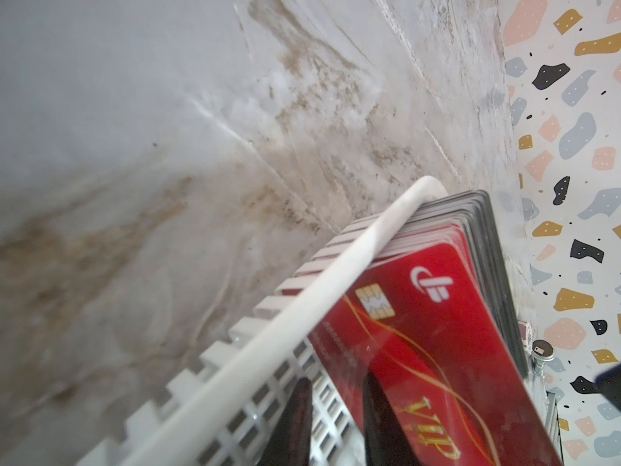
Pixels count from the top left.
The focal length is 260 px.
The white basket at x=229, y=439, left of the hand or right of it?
left
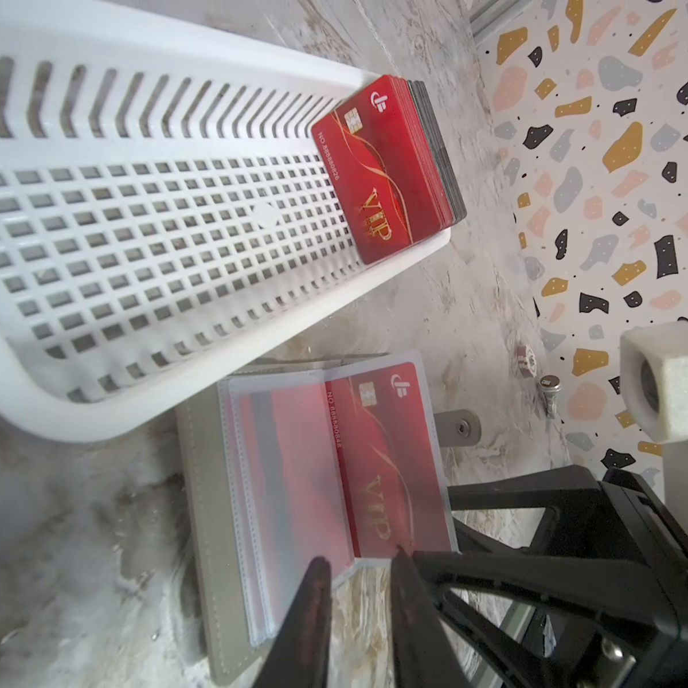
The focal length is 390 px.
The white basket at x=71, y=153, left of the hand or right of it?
left
